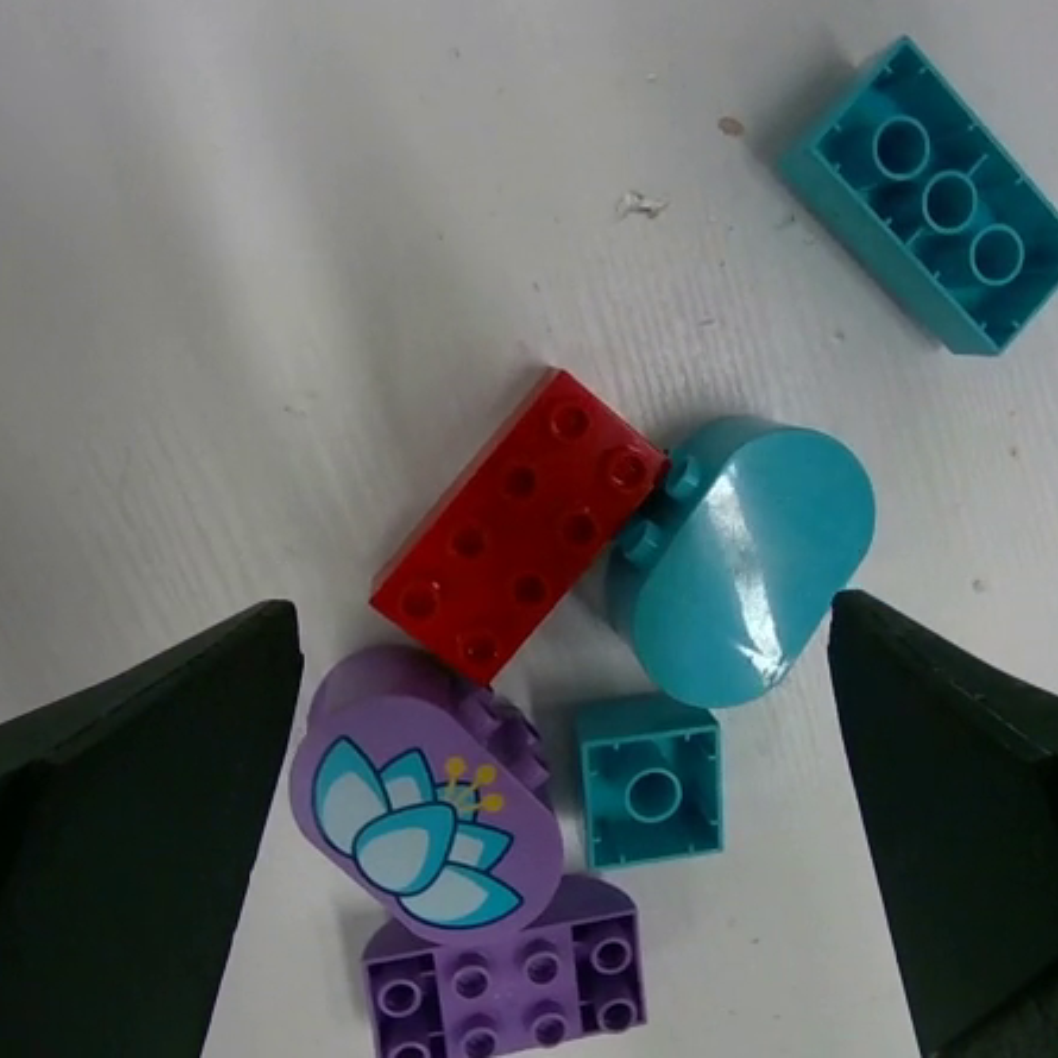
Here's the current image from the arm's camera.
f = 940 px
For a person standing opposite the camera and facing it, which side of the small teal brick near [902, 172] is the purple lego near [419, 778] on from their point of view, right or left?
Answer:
Right.
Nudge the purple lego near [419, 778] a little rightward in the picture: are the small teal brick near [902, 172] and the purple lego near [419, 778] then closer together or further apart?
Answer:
Closer together.
